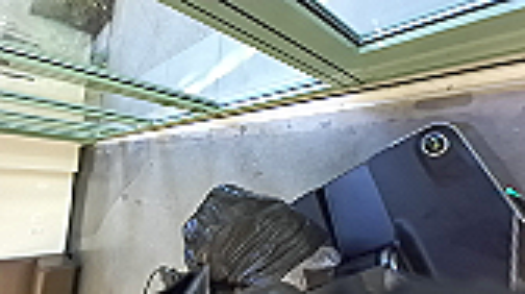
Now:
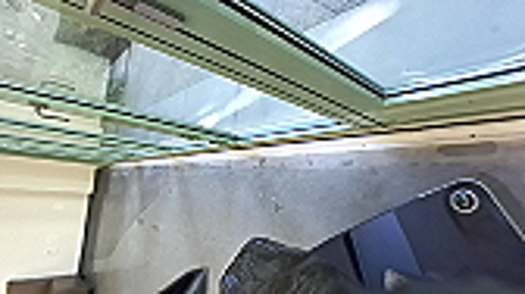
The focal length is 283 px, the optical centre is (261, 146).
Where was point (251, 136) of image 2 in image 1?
[232, 101]
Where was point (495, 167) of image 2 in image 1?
[470, 117]
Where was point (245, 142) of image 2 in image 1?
[225, 109]
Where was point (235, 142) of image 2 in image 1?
[216, 109]
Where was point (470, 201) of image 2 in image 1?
[440, 144]
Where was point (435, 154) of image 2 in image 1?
[413, 109]
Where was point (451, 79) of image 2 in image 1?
[426, 18]
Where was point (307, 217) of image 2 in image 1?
[286, 181]
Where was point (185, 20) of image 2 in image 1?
out of view
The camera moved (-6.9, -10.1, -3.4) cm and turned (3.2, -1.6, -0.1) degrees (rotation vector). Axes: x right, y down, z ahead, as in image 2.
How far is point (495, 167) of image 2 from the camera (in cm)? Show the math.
In image 1: (470, 117)
Lens distortion: small
Without the rotation = (470, 117) rotated by (-3.2, 1.6, 0.1) degrees = (482, 133)
Shift in y = 133 - 167 = -34 px
Pixels from centre = 133 - 146 = -13 px
Depth = (focal length × move down - pixels from centre × move ahead) / shift = (283 × (-10.1) - (-13) × (-3.4)) / (-34) = (-2858.3 - 44.2) / (-34) = -2902.5 / (-34) = 85.4 cm
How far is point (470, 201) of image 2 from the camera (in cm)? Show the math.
In image 1: (440, 144)
Lens distortion: small
Without the rotation = (440, 144) rotated by (-3.2, 1.6, 0.1) degrees = (451, 160)
Shift in y = 160 - 201 = -41 px
Pixels from centre = 160 - 146 = 14 px
Depth = (focal length × move down - pixels from centre × move ahead) / shift = (283 × (-10.1) - 14 × (-3.4)) / (-41) = (-2858.3 - (-47.6)) / (-41) = -2810.7 / (-41) = 68.6 cm
